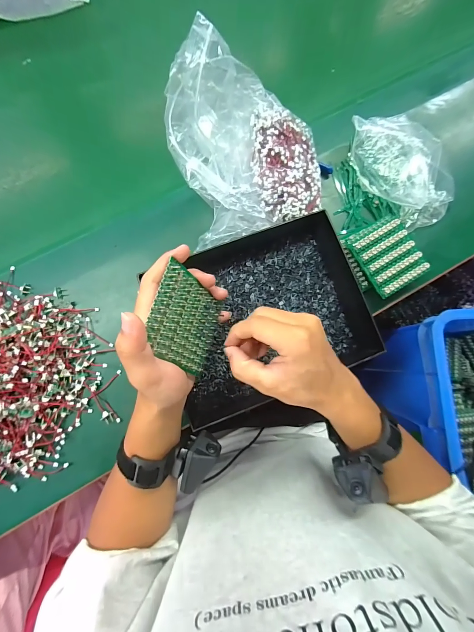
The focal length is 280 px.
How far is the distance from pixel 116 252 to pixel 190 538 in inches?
13.86

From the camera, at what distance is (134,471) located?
0.879 feet

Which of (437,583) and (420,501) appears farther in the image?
(420,501)

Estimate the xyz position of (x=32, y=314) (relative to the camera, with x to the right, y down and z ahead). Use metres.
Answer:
(-0.263, -0.002, 0.365)

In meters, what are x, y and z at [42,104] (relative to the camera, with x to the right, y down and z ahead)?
(-0.337, -0.366, 0.492)

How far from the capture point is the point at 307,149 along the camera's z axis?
0.375m

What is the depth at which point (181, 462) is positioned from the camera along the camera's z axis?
286 millimetres

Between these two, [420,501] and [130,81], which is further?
[130,81]

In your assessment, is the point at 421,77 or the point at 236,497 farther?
the point at 421,77

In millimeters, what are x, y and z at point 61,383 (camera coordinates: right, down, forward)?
(-222, 85, 360)

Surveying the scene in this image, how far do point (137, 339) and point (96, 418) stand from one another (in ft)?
0.791

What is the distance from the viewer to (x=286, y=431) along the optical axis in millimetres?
536

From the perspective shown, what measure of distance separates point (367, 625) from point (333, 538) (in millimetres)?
65

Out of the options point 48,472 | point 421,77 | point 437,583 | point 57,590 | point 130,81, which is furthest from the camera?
point 130,81

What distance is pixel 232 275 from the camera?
0.367m

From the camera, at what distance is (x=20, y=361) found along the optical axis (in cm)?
33.6

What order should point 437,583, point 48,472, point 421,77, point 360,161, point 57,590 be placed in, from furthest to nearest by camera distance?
point 421,77 → point 360,161 → point 48,472 → point 57,590 → point 437,583

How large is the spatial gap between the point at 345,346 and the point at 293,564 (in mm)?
239

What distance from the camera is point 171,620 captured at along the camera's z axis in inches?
8.03

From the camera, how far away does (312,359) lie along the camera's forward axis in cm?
22.7

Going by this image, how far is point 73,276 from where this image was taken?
39.2 centimetres

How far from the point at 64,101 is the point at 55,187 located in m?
0.158

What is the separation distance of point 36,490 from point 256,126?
52.2 cm
